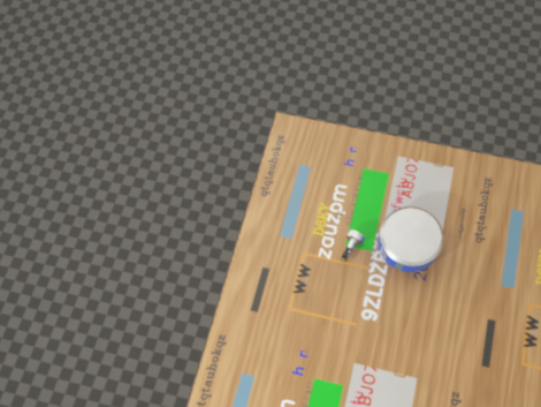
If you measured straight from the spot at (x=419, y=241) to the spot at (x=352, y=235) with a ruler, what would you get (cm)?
8.9cm
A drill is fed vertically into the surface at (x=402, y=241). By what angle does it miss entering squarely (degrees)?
0 degrees
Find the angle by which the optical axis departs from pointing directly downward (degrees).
25 degrees
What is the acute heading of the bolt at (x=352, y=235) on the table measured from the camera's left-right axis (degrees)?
61 degrees
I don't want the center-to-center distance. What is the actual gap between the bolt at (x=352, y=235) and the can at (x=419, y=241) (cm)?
1.9cm
